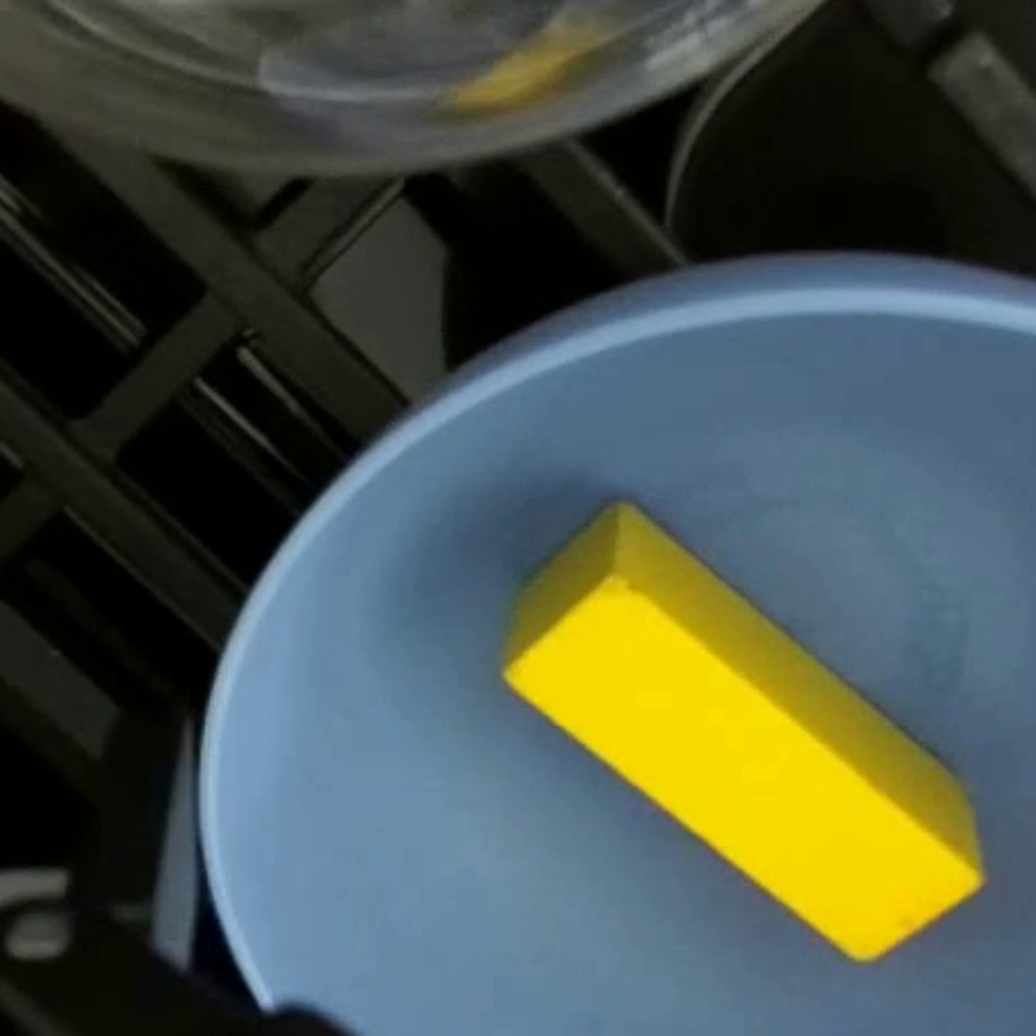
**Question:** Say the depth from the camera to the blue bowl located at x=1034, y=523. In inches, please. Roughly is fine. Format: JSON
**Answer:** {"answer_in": 10}

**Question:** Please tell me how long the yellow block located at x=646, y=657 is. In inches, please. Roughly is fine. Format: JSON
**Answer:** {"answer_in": 3}

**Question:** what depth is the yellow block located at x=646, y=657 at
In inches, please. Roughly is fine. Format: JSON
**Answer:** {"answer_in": 10}

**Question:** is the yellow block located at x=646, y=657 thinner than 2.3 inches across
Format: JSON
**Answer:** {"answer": true}

